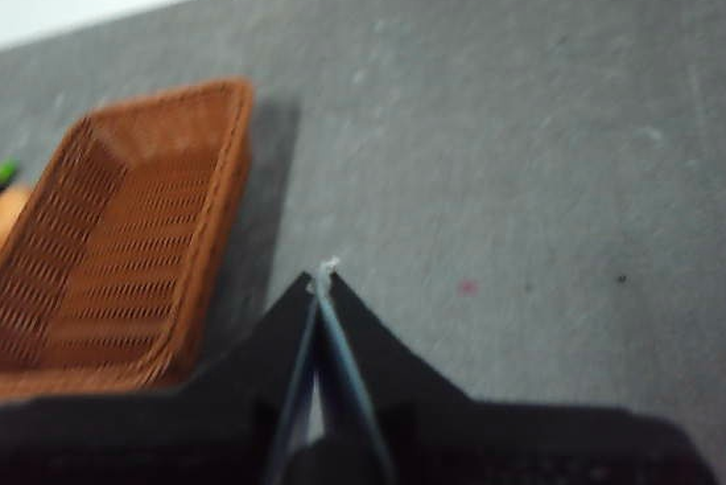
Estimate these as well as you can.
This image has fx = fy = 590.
Input: What would it take, sideways and vertically, for the arm to point at the brown wicker basket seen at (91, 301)? Roughly is fine. Answer in a sentence.
Output: The in-plane displacement between the gripper axis and the brown wicker basket amounts to 18 centimeters left and 20 centimeters down.
Input: Advance the TCP 59 centimeters along its approach direction: would it remain short of the brown wicker basket? Return a boolean.
Output: False
